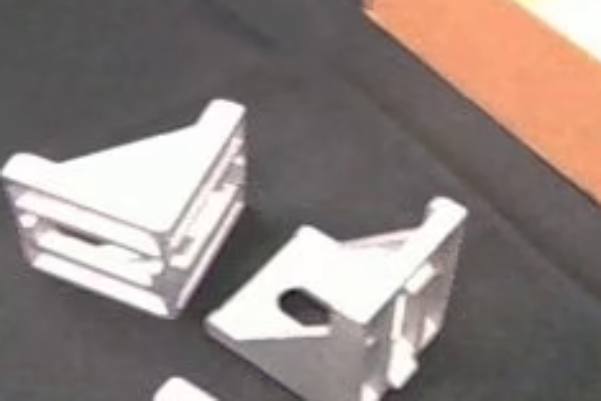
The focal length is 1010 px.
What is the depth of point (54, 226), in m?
0.229
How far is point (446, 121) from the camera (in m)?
0.270
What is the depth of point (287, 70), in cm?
28.9
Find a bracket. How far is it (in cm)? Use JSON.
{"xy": [336, 320], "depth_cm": 18.4}
